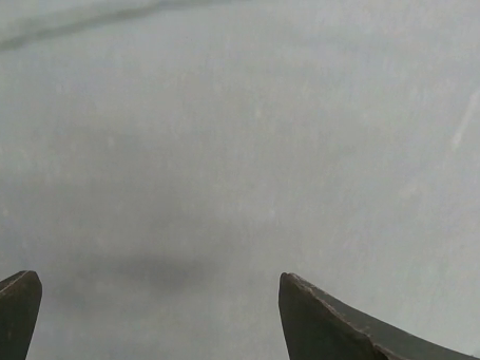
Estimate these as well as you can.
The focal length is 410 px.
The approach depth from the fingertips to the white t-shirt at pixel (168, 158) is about 7.8 centimeters.
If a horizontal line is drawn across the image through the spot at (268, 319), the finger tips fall above it.
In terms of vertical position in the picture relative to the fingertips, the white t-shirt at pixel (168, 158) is further up.
